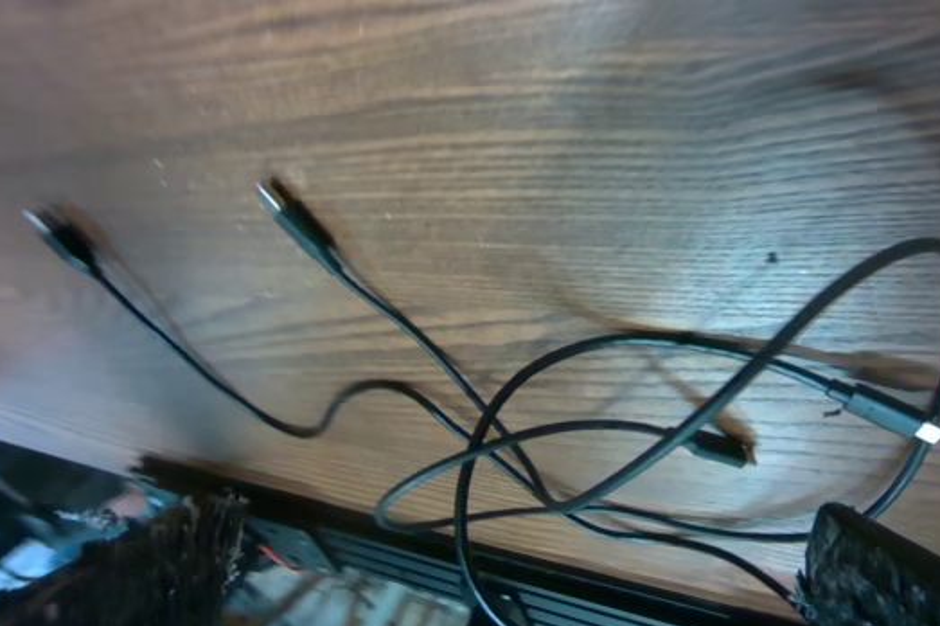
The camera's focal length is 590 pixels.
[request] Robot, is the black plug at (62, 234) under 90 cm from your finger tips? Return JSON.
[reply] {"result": true}
